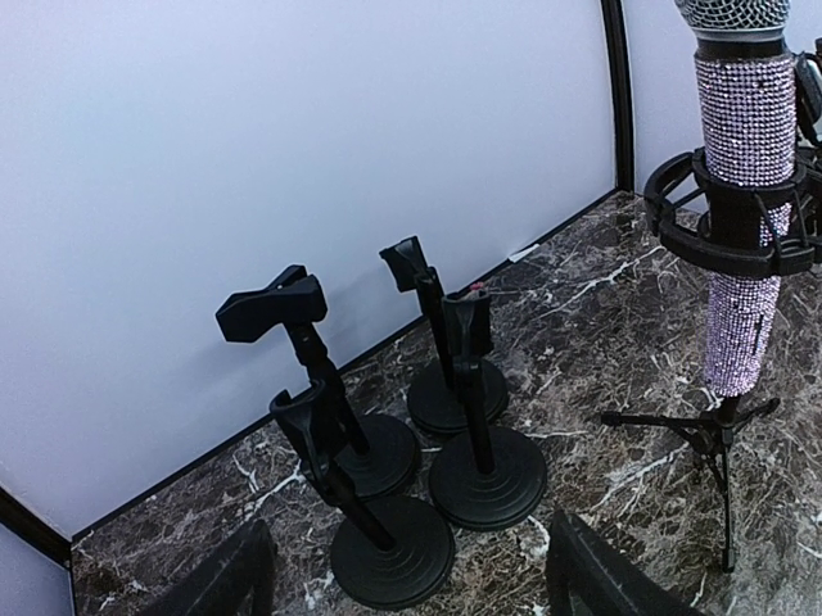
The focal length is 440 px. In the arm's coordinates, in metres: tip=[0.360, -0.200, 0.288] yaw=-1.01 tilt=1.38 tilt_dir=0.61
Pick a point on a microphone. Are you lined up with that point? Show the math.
Microphone: at (745, 122)
Spot straight below the gripper: below the image
Offset right in the image: about 0.139 m
Offset up in the image: about 0.089 m
Image right, in the arm's axes = (cos(yaw), sin(yaw)) = (cos(-1.01), sin(-1.01)) = (0.532, -0.847)
Image up, in the arm's axes = (-sin(yaw), cos(yaw)) = (0.847, 0.532)
Move = offset right * image right + offset up * image up = 0.139 * (0.532, -0.847) + 0.089 * (0.847, 0.532) = (0.149, -0.070) m
Target = tip + move = (0.360, -0.200) + (0.149, -0.070) = (0.509, -0.270) m
Length of the move = sqrt(0.149^2 + (-0.070)^2) = 0.165 m
Lined up (within 0.02 m)? 0.165 >= 0.02, so no
